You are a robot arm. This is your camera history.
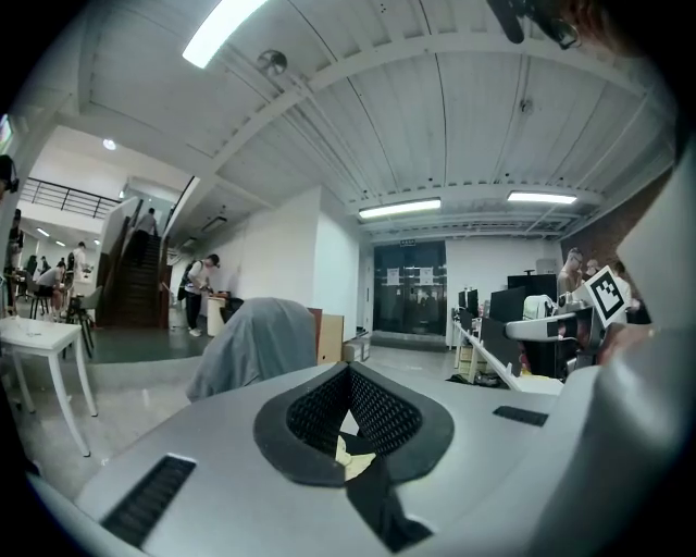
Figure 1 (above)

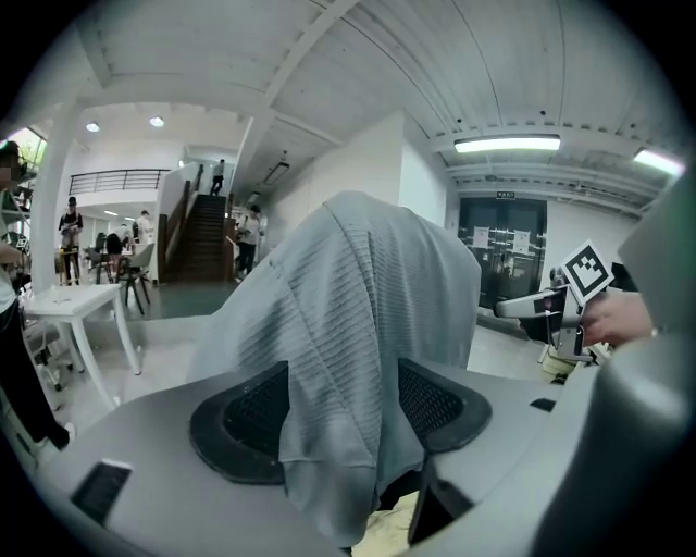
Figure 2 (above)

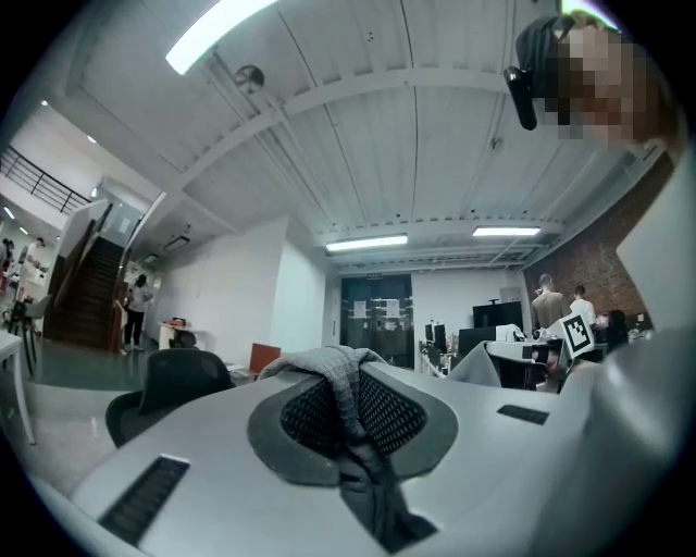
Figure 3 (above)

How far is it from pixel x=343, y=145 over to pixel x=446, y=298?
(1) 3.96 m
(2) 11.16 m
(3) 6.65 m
1

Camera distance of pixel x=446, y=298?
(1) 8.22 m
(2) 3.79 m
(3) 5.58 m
2

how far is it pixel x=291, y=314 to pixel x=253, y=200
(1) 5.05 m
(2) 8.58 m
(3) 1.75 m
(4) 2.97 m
3

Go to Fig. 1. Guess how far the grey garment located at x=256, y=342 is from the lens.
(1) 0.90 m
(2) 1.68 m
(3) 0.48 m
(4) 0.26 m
3

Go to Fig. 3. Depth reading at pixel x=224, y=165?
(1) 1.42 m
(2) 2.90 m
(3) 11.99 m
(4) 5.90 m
1

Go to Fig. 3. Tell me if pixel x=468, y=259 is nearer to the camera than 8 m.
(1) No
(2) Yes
2

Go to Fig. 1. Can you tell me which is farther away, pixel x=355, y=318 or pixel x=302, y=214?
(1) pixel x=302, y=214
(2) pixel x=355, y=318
2

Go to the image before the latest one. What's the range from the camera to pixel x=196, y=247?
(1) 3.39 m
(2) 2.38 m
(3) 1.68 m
1

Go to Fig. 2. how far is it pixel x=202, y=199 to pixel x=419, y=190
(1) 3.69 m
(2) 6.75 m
2

